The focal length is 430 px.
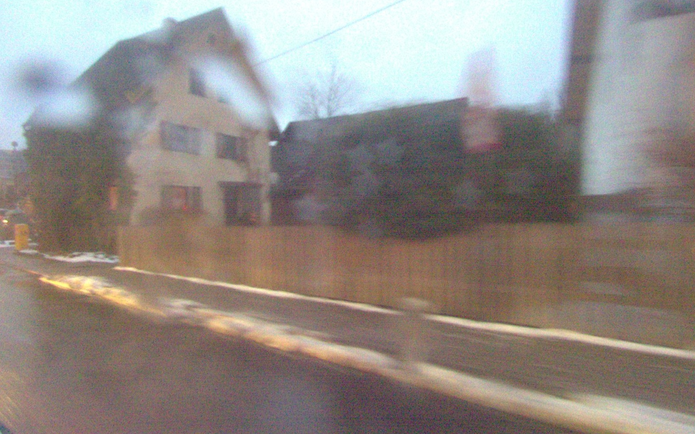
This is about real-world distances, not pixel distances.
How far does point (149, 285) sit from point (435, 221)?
281 inches

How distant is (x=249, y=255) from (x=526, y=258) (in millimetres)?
5361

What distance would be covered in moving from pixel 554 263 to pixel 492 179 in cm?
128

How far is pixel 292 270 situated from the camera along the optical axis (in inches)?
348

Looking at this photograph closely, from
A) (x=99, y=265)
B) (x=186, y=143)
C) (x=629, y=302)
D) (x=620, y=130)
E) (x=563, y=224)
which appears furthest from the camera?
(x=186, y=143)

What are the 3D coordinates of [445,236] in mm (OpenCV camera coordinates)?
(1288, 258, 5692)

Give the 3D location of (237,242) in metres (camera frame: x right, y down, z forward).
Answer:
(-2.30, 0.51, 8.87)

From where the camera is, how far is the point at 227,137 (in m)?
20.9

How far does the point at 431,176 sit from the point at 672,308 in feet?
9.53

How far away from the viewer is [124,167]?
16.8 meters

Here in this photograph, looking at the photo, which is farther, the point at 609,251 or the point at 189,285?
the point at 189,285

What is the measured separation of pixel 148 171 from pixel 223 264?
10.1 metres

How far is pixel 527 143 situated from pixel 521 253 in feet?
4.59

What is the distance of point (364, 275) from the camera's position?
6.69 m

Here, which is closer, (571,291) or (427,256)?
(571,291)

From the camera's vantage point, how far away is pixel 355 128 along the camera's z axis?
21.9 ft

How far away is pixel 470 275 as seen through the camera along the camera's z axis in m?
5.60

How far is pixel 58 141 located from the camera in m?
18.0

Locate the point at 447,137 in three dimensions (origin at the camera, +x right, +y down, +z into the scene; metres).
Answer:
(1.32, -1.02, 5.70)

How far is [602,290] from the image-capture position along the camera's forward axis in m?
4.60

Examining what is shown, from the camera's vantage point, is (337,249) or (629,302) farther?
(337,249)

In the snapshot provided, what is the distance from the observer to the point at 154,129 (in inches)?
687

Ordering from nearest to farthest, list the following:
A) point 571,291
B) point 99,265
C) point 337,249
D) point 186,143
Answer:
1. point 571,291
2. point 337,249
3. point 99,265
4. point 186,143
